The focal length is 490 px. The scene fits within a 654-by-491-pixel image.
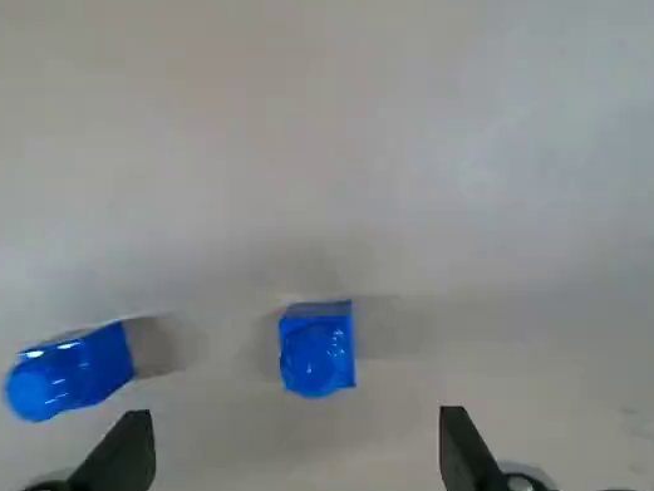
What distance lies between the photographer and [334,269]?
26.7cm

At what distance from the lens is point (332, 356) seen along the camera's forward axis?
0.728 ft

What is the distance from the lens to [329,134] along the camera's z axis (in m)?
0.264

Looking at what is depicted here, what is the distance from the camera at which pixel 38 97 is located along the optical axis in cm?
28.1

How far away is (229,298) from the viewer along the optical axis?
273mm

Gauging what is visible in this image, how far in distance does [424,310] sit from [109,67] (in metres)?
0.225

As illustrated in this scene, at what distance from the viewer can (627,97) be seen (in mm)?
251

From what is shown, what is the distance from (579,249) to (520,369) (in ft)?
0.237

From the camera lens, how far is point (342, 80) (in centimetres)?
26.3

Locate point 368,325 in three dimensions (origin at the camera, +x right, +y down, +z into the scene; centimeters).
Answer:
(2.3, 4.4, 26.7)

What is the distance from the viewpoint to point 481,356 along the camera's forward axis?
0.264 metres

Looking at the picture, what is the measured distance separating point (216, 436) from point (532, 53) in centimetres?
27.3

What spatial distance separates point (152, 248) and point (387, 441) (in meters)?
0.171

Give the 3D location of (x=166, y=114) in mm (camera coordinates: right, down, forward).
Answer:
(-91, -74, 273)

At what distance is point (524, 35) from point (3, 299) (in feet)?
1.076

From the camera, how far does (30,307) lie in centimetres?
28.3

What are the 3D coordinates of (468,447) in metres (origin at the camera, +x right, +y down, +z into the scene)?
(0.033, 0.047, 0.112)

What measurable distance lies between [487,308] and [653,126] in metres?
0.128
